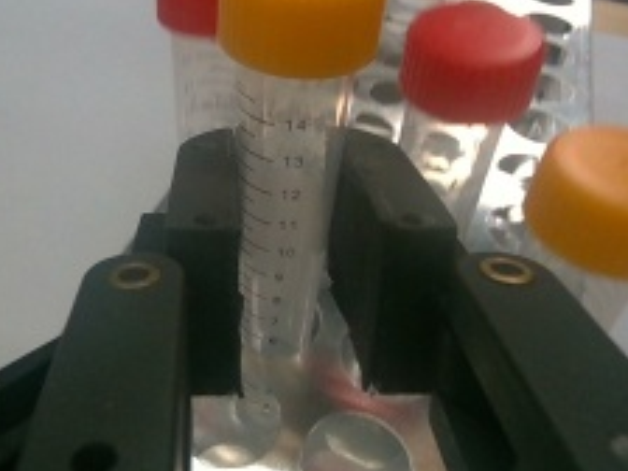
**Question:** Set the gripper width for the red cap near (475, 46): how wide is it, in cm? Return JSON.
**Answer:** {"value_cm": 2.0}

